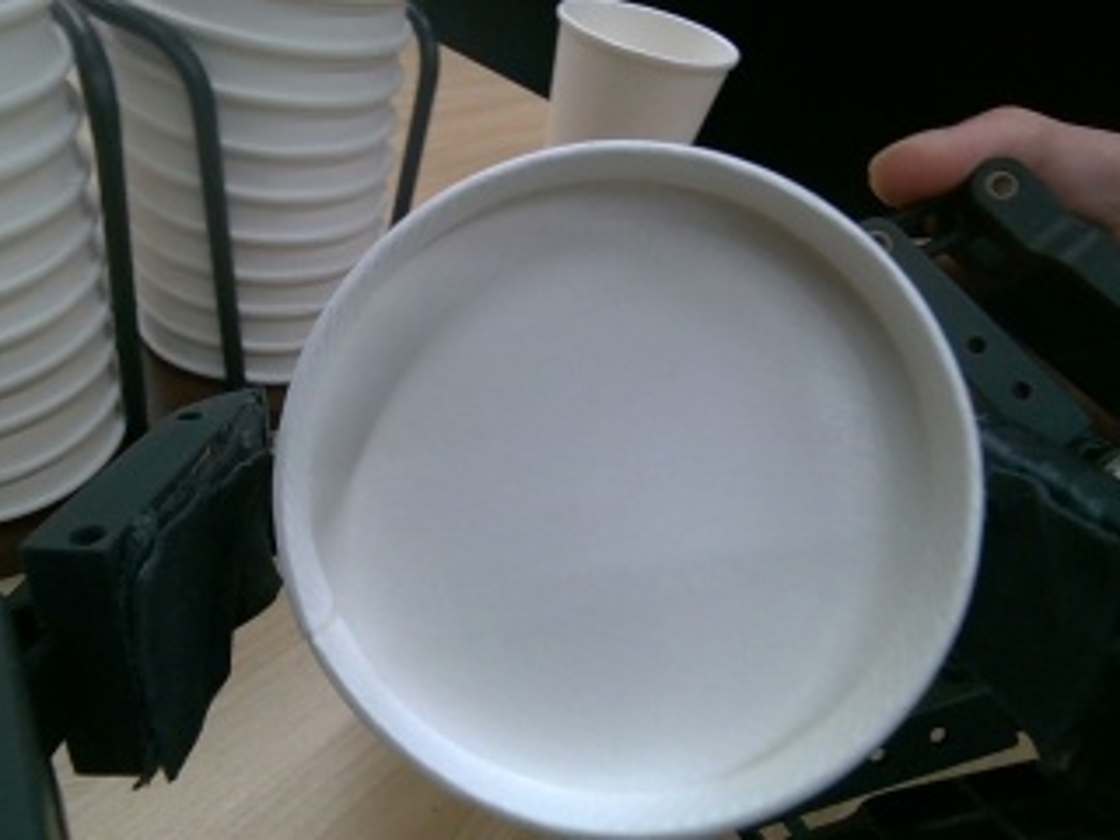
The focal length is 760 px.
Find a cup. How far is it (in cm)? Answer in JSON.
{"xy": [631, 477], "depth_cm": 8.5}
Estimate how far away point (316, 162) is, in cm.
22.2
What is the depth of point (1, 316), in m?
0.173
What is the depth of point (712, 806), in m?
0.076
